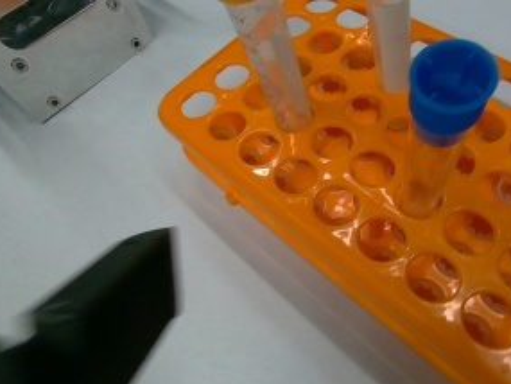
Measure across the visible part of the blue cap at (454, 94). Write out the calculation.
Real span ≈ 1.7 cm
Endpoints: (438, 44), (466, 127)
Span in pixels = √((466 − 438)² + (127 − 44)²) = 88 px
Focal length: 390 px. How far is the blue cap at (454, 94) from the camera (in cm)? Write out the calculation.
Depth = focal length × real span ÷ span in pixels = 390 × 1.7 ÷ 88 = 7.5 cm
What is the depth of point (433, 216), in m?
0.14
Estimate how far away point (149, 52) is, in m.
0.29
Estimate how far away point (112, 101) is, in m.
0.27
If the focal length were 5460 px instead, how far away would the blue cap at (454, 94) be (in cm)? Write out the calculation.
Depth = focal length × real span ÷ span in pixels = 5460 × 1.7 ÷ 88 = 105.5 cm
